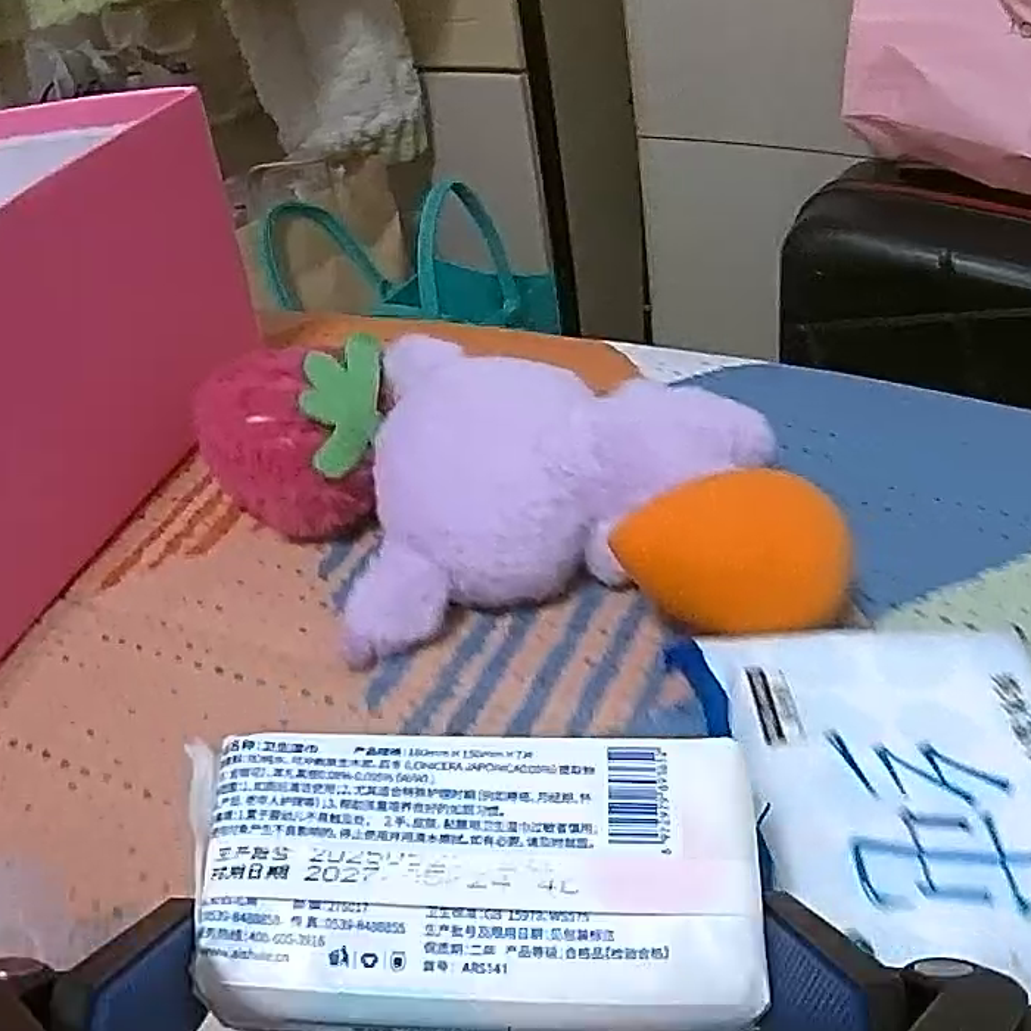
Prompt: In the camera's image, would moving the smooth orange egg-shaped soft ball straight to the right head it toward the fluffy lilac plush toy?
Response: No.

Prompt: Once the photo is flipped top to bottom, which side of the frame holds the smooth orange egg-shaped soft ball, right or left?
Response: Right.

